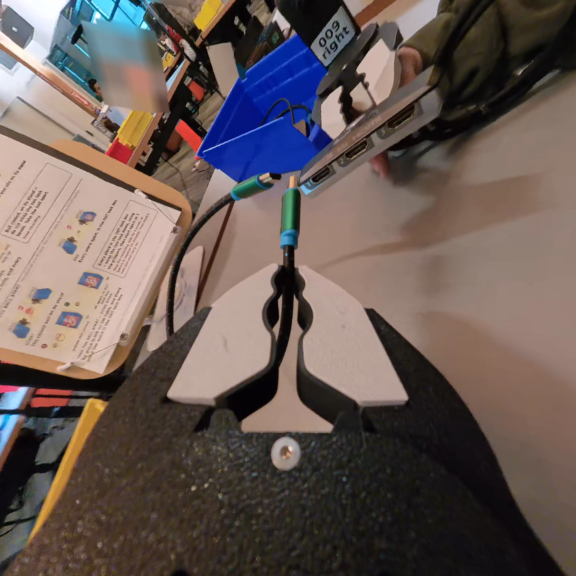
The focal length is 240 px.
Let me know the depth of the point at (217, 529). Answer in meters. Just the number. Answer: 0.040
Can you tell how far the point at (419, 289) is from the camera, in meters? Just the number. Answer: 0.232
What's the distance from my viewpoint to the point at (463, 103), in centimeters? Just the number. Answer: 26.6
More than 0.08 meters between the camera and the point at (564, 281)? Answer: Yes.
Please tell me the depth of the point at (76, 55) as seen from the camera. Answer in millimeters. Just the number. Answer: 4733
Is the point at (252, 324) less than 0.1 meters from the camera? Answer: Yes.
